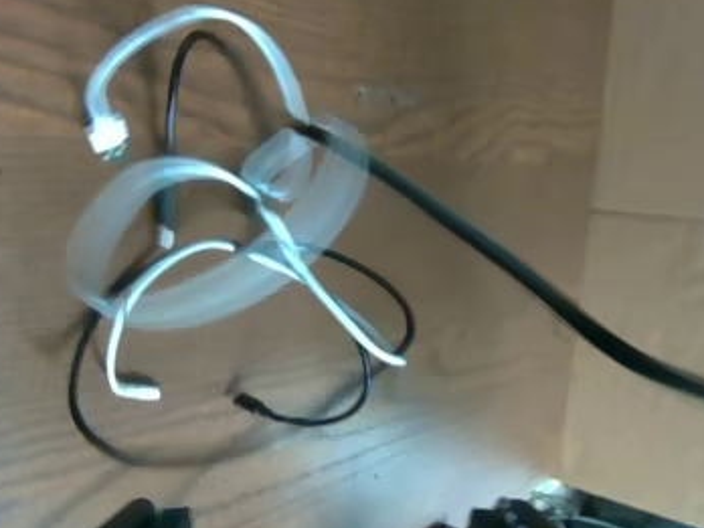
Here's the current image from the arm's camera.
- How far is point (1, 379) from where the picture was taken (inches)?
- I'd say 12.1 inches.
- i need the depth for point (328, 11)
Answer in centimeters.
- The depth is 45.9 centimeters.
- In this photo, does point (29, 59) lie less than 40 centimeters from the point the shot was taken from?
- yes
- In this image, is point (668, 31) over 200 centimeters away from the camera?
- no
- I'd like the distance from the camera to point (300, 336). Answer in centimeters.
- 47.8 centimeters, roughly.
